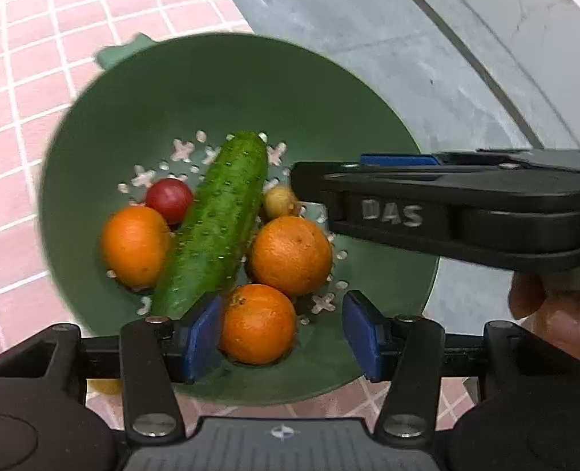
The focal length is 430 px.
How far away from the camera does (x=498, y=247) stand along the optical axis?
95 millimetres

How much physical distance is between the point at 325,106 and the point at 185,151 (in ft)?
0.317

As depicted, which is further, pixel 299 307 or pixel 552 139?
pixel 552 139

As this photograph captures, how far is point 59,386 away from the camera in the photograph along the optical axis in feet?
0.224

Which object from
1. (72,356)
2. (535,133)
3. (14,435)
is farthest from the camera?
(535,133)

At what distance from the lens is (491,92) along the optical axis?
1.034 m

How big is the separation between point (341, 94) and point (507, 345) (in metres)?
0.192

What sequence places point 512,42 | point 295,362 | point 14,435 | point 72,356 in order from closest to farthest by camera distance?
point 14,435 < point 72,356 < point 295,362 < point 512,42

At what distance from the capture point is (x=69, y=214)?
0.184m

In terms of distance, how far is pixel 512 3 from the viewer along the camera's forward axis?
105.5 cm

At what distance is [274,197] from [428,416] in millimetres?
200

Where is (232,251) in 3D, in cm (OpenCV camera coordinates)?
(-2.9, 0.8, 21.4)

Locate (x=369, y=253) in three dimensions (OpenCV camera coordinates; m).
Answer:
(0.048, 0.011, 0.256)

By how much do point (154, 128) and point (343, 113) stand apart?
4.62 inches

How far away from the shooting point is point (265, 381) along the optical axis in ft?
0.606

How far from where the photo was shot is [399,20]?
1047 mm

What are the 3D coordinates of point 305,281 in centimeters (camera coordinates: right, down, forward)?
(0.8, 2.6, 23.3)

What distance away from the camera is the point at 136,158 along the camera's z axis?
9.78 inches

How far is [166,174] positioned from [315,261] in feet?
0.368

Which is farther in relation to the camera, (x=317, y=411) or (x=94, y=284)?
(x=317, y=411)

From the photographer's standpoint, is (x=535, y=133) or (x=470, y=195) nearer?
(x=470, y=195)

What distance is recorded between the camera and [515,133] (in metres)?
0.998

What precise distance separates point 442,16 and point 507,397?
1.330 meters
